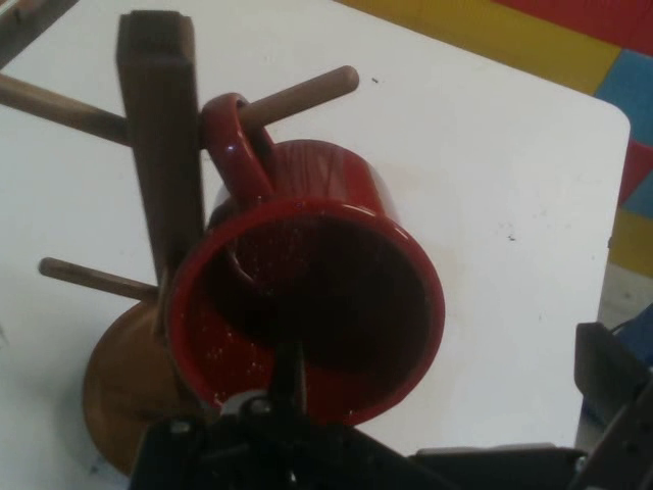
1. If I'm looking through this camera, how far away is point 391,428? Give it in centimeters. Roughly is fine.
45cm
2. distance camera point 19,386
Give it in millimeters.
432mm
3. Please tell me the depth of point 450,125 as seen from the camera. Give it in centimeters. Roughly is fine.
63cm
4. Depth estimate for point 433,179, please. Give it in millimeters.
589mm
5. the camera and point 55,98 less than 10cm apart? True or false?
False
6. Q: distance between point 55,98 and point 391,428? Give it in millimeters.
326mm
